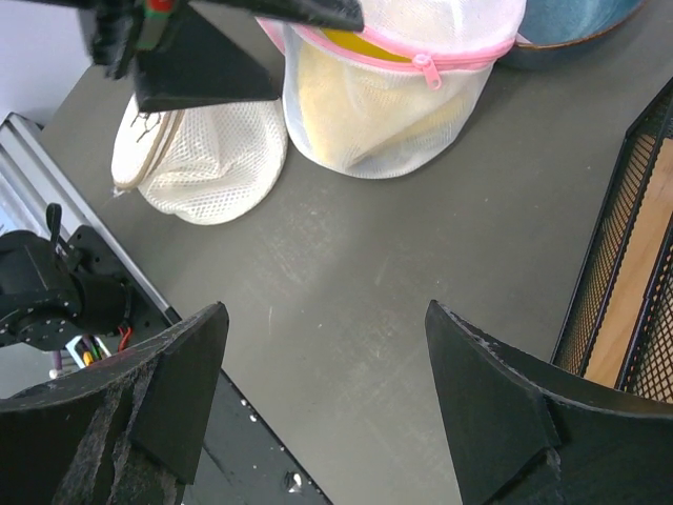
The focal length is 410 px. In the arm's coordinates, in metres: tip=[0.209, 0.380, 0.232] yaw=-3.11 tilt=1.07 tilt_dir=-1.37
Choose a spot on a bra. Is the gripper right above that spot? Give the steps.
Bra: pixel (358, 44)
Going straight down, the gripper lands at: (405, 321)
Offset right in the image ≈ -0.005 m
Offset up in the image ≈ 0.162 m
Image right, in the arm's axes = (cos(yaw), sin(yaw)) = (cos(-3.11), sin(-3.11)) = (-1.000, -0.032)
Image up, in the arm's axes = (-sin(yaw), cos(yaw)) = (0.032, -1.000)
Move = offset right × image right + offset up × image up = -0.005 × (-1.000, -0.032) + 0.162 × (0.032, -1.000) = (0.010, -0.162) m
New position = tip + move = (0.209, 0.380) + (0.010, -0.162) = (0.219, 0.218) m
Distance to move = √(0.010² + (-0.162)²) = 0.162 m
Lined up (within 0.02 m)? 0.162 ≥ 0.02, so no
